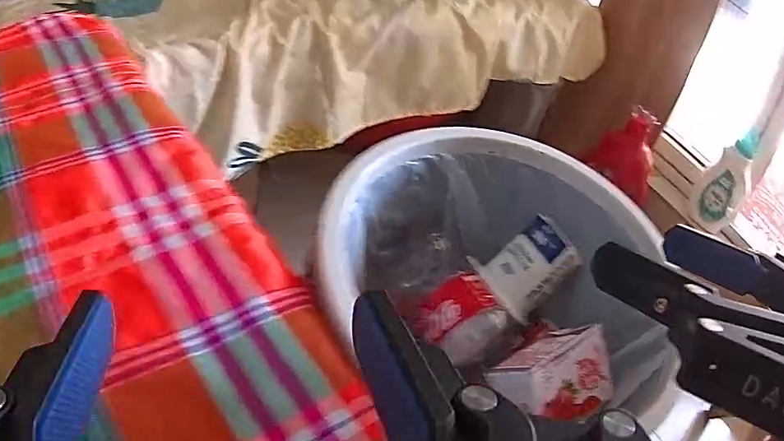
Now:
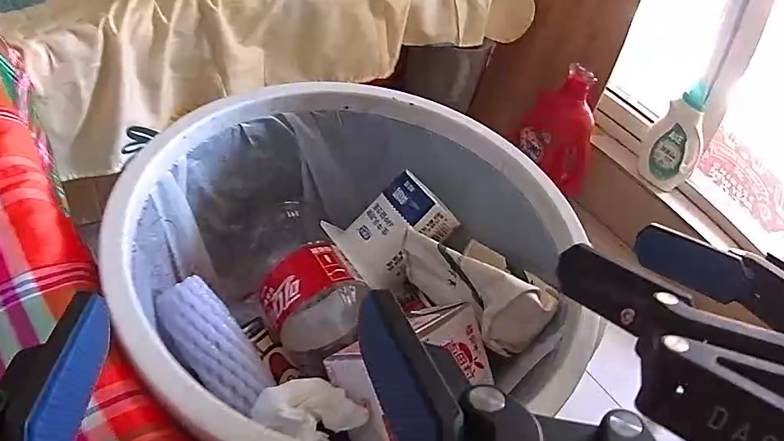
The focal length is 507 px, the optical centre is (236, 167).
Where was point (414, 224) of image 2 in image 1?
[551, 262]
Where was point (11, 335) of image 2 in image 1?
[259, 359]
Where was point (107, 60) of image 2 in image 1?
[226, 76]
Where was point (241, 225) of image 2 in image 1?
[390, 250]
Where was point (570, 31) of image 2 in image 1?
[634, 74]
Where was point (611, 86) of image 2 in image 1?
[668, 130]
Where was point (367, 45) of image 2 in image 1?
[461, 79]
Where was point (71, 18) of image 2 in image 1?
[189, 31]
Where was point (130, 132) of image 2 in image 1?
[239, 146]
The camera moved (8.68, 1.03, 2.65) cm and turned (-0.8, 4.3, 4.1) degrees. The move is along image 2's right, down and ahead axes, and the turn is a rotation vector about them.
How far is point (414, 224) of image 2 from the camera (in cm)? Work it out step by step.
In image 1: (551, 262)
Lens distortion: too large to triangulate
Estimated depth ≈ 27.3 cm
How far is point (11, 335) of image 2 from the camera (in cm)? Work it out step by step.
In image 1: (259, 359)
Lens distortion: too large to triangulate
Estimated depth ≈ 17.6 cm
